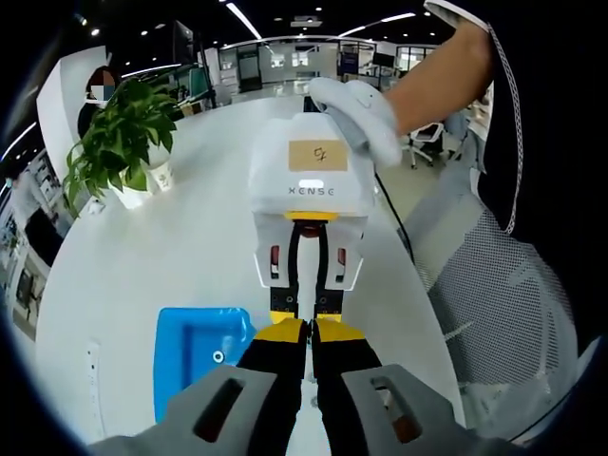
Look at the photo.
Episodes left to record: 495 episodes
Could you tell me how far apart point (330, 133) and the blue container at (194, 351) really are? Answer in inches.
11.0 in

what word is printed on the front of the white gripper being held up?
It reads XENSE.

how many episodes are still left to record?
There are 495 episodes left to record.

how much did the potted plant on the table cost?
Can't tell the plant's price from a photo.

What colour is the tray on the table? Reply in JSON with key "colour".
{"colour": "blue"}

